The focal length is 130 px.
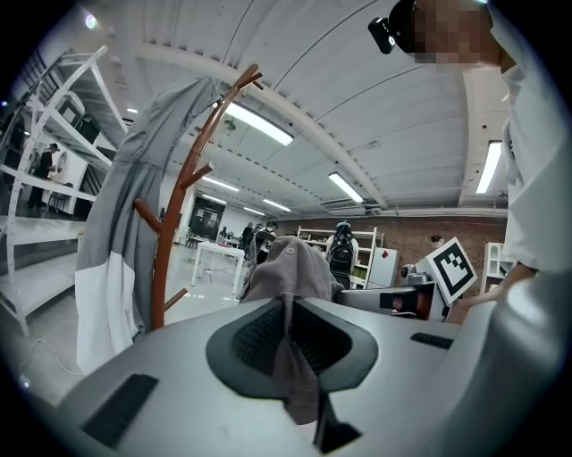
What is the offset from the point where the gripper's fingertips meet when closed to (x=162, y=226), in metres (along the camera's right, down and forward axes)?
(-0.284, -0.061, 0.138)

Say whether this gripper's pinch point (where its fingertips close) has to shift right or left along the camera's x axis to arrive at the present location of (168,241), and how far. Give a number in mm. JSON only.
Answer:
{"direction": "left", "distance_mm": 276}

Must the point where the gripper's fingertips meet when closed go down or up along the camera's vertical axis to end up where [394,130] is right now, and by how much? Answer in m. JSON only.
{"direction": "up", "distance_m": 1.431}

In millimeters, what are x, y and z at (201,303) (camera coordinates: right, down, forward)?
(-1164, 1045, 1615)

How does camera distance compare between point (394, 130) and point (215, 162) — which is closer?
point (394, 130)

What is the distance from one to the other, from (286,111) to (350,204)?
326.4 centimetres

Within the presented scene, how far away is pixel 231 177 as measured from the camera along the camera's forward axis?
4.233m

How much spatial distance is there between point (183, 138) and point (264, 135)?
193.1 cm

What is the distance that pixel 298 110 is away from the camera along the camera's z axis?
148.5 centimetres

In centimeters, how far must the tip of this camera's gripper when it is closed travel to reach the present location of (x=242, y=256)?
249.2

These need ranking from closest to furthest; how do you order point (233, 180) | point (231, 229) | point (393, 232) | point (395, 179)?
point (395, 179), point (393, 232), point (233, 180), point (231, 229)

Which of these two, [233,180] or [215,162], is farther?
[233,180]

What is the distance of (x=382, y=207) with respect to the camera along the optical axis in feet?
10.921

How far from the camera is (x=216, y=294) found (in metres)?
2.052

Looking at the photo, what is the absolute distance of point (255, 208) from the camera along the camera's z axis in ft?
17.450

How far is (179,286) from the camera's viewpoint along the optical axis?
5.883 feet

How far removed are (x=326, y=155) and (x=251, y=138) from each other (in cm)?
150.4

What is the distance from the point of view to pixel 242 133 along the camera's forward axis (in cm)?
220.9

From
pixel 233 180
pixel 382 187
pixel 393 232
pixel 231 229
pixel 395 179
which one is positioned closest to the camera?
pixel 395 179

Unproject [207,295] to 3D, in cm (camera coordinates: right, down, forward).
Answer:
(-122.1, 107.1, 189.3)

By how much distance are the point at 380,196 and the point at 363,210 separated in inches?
28.89

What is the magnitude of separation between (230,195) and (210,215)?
1.046 metres

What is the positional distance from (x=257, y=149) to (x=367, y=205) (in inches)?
128.55

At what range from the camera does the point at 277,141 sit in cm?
229.0

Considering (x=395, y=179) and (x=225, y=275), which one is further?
(x=225, y=275)

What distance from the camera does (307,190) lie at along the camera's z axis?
413.5cm

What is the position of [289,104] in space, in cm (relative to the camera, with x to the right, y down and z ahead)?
(7.3, -164.7, 140.6)
